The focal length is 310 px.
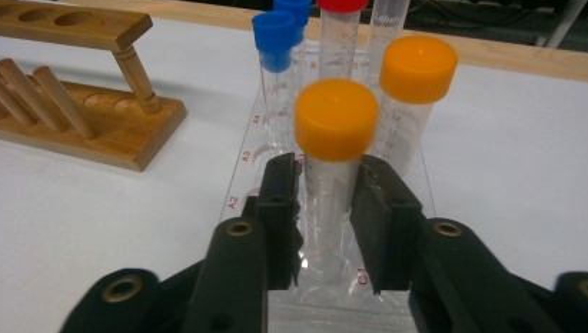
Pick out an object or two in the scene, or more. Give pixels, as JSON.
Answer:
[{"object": "clear tube rack", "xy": [238, 176]}]

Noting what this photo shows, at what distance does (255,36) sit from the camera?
11.8 cm

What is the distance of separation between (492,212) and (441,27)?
1712 mm

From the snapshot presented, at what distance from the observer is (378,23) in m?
0.150

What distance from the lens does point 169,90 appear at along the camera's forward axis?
0.290 metres

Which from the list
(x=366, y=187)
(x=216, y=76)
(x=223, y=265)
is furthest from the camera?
(x=216, y=76)

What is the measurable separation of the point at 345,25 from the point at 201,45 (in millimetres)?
262

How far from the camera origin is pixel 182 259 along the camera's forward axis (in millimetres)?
179

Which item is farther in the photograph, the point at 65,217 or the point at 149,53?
the point at 149,53

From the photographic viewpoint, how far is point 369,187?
8.3 cm

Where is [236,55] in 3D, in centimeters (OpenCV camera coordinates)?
(-6.0, -11.8, 32.6)

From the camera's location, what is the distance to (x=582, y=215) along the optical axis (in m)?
0.188

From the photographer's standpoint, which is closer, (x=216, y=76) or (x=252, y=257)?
(x=252, y=257)

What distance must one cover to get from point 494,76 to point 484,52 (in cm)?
8.4

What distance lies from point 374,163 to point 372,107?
3.3 cm

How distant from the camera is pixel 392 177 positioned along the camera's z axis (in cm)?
8.4

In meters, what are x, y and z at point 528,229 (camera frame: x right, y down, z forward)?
(0.140, 0.038, 0.184)

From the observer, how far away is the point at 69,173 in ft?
0.741
